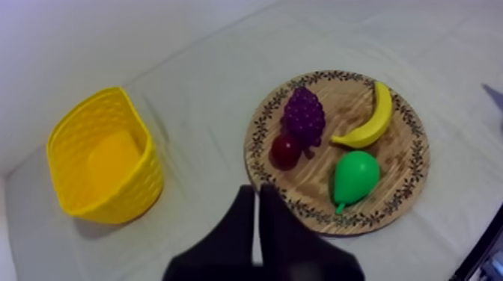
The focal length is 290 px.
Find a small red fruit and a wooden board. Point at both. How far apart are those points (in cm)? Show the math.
Small red fruit: pixel (285, 150), depth ~ 45.4 cm
Wooden board: pixel (343, 89), depth ~ 54.9 cm
Gap in the image plane ~ 17.5 cm
Depth gap = 54.9 - 45.4 = 9.5 cm
Total distance = sqrt(gap in the image plane**2 + depth gap**2) = sqrt(17.5**2 + 9.5**2) = 19.9 cm
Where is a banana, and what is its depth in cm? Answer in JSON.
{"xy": [360, 137], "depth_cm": 45.9}
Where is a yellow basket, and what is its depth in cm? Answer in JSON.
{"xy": [103, 115], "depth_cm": 52.1}
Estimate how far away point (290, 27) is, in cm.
69.0
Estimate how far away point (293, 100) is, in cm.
49.1
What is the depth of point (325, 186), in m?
0.454
